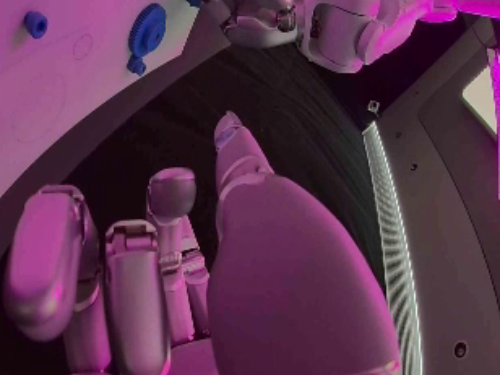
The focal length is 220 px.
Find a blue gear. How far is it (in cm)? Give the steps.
Location: (148, 30)
Edges: (136, 54), (160, 7)
Apparent size = √((160 - 136)² + (54 - 7)²) = 53 px
Actual size ≈ 5.5 cm
Depth = focal length × actual size / apparent size = 220 × 5.5 / 53 = 22.8 cm
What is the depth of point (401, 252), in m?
1.385
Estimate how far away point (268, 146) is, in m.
1.257
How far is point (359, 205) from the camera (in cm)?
168.0
